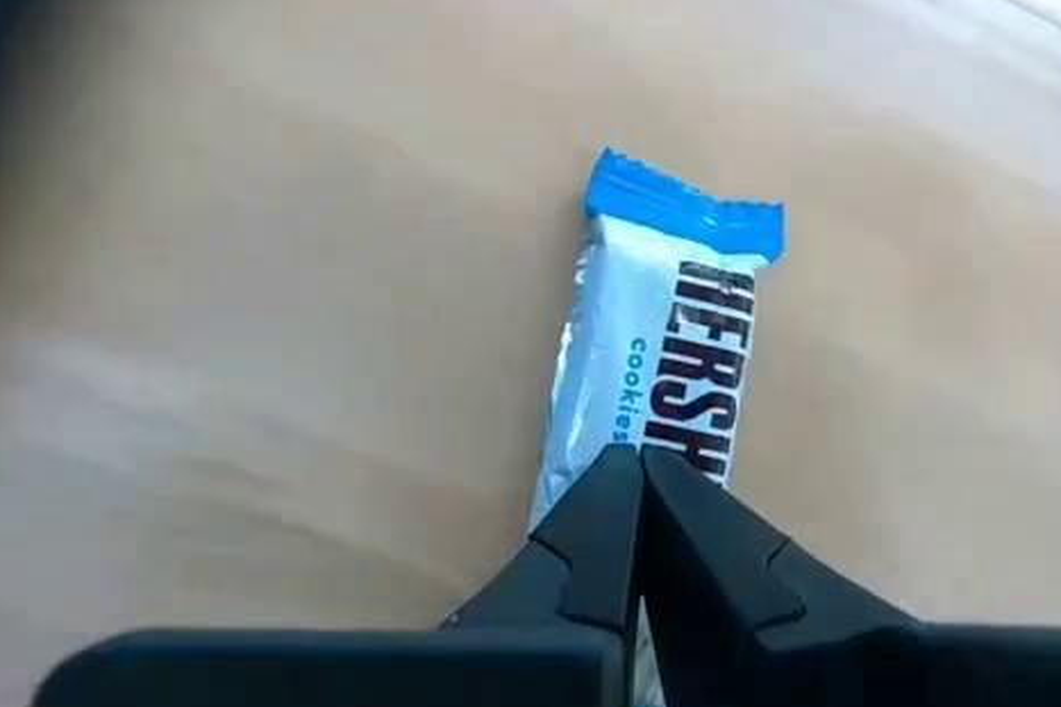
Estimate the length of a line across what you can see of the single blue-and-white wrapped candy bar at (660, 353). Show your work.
True size ≈ 3.0 cm
Endpoints: (563, 337), (746, 369)
Size in pixels = √((746 - 563)² + (369 - 337)²) = 186 px
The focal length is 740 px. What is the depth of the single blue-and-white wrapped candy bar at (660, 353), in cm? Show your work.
Depth = focal length × true size / size in pixels = 740 × 3.0 / 186 = 11.9 cm
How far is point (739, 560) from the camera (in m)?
0.07
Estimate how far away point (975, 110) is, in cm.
13.7
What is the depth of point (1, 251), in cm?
11.2
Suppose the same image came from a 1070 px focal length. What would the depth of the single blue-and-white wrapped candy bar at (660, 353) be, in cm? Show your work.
Depth = focal length × true size / size in pixels = 1070 × 3.0 / 186 = 17.3 cm
